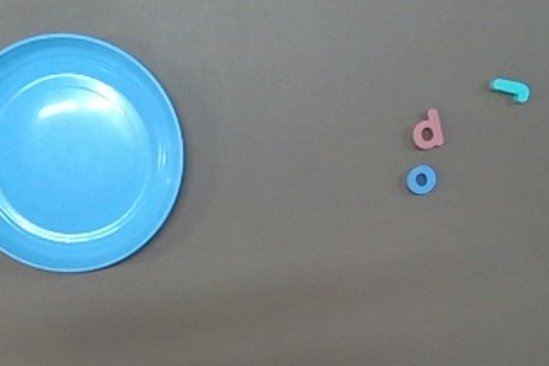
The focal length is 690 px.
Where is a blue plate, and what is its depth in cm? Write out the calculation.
Pixel: (63, 139)
Edges: (65, 34), (65, 270)
Apparent size = 270 - 34 = 236 px
Actual size ≈ 19.8 cm
Distance = focal length × actual size / apparent size = 690 × 19.8 / 236 = 57.9 cm
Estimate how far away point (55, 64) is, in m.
0.577
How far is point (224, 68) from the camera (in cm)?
58.9
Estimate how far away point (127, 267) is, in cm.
62.0
